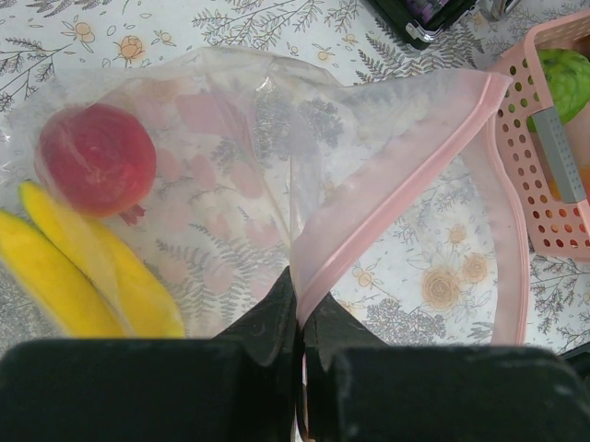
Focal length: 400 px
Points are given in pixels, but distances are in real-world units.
The estimated distance from the spot at x=14, y=225 to the spot at x=318, y=64 is 11 inches.
The spot at x=123, y=213 lies at a distance from the spot at x=361, y=27 of about 11 inches.
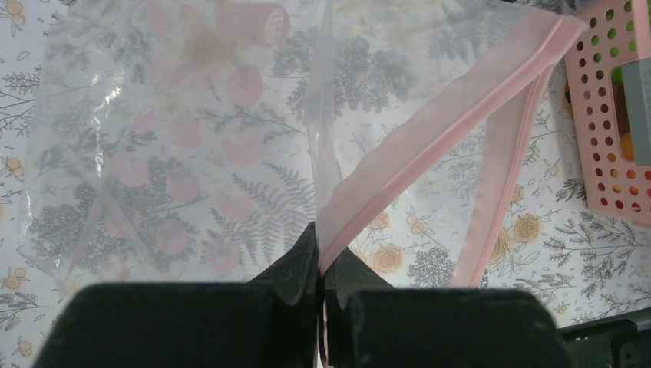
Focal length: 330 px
The estimated distance from the spot at x=84, y=139 to the spot at x=173, y=93 is 3 inches.
The spot at x=404, y=109 lies at a distance from the spot at x=294, y=70 of about 4 inches.
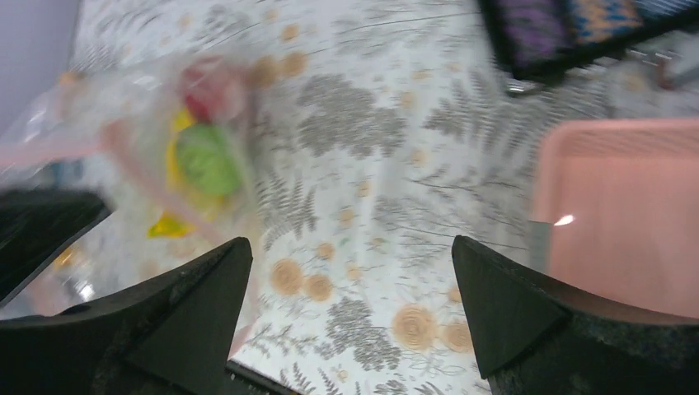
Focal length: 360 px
The estimated distance from the spot at x=680, y=299 to the spot at x=481, y=318 is 10 inches.
The spot at x=673, y=276 lies at a distance from the spot at x=595, y=94 of about 6 inches.
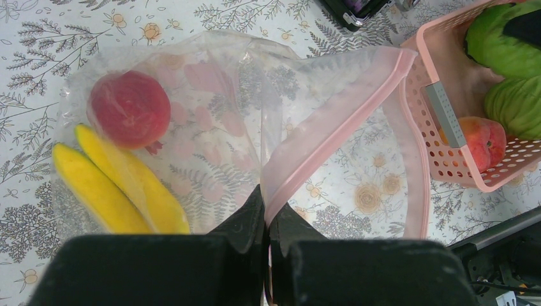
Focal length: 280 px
The estimated distance from the spot at x=27, y=46 to the spot at x=131, y=180 is 7 inches.
The spot at x=22, y=155 lies at a distance from the spot at x=48, y=25 of about 6 inches.
